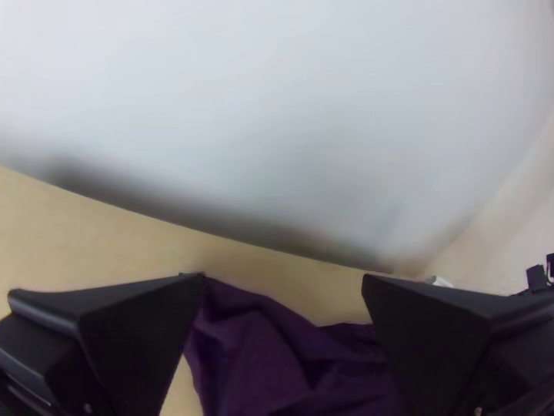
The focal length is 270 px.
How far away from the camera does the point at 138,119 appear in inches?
16.57

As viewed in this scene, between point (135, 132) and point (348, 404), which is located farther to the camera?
point (135, 132)

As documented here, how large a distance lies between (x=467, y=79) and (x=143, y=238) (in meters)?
0.780

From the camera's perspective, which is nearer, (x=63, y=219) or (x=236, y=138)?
(x=63, y=219)

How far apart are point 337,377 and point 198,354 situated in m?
0.166

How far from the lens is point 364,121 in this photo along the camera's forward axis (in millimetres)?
528

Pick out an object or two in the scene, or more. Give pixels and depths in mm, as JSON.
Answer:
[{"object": "shirt", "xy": [278, 353], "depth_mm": 225}]

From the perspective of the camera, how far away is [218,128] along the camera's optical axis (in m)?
0.474

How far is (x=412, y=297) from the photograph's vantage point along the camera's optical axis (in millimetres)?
71

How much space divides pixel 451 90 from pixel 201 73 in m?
0.579

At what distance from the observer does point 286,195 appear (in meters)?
0.614

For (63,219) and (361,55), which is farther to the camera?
(361,55)

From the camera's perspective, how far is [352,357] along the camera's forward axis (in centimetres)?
28.7

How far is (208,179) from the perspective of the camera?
538mm

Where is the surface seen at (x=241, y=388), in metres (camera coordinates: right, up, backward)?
(-0.032, -0.154, -0.188)

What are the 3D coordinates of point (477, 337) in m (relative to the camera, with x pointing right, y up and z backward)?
(0.046, -0.029, -0.043)

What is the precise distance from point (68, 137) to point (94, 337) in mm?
541

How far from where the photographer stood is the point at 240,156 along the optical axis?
1.712 ft
